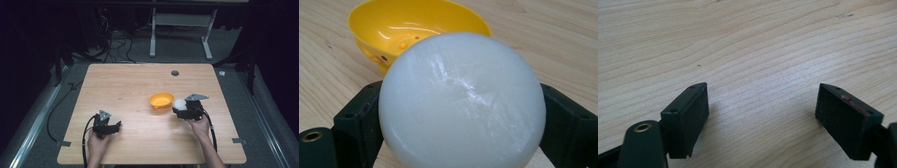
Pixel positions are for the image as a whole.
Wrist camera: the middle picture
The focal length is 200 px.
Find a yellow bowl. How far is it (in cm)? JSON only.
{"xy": [406, 25], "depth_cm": 20.0}
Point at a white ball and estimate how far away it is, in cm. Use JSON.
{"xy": [461, 114], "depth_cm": 6.2}
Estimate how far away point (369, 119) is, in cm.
7.3
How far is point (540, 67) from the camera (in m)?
0.20
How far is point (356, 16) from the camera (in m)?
0.18
